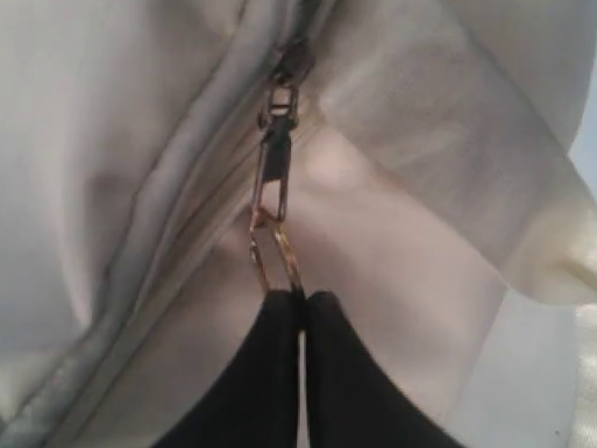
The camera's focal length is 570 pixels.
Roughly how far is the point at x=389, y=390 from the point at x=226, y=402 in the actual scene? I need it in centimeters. 2.3
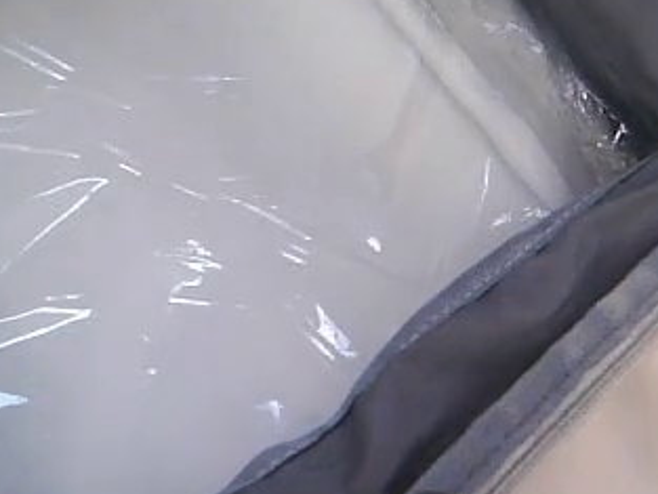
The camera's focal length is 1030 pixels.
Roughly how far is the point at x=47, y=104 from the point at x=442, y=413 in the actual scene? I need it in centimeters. 15.8
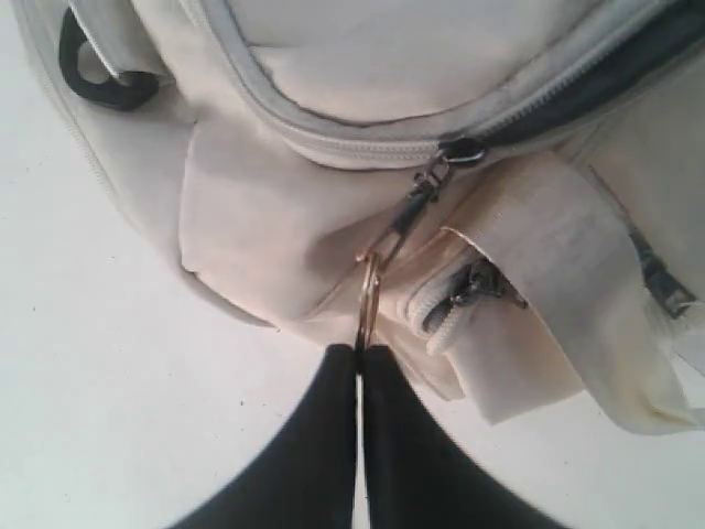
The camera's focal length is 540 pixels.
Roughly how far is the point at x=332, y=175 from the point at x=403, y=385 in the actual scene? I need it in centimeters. 7.1
